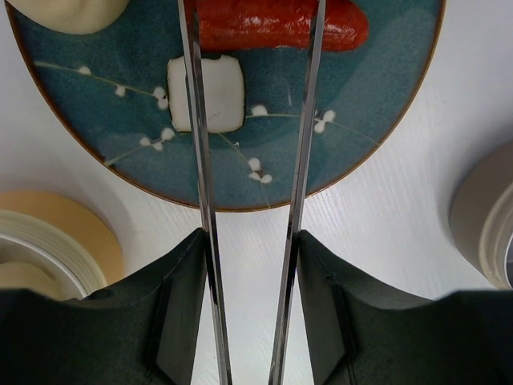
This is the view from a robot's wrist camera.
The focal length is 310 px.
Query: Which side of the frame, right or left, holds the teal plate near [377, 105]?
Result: Right.
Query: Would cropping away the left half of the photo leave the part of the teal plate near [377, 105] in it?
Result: Yes.
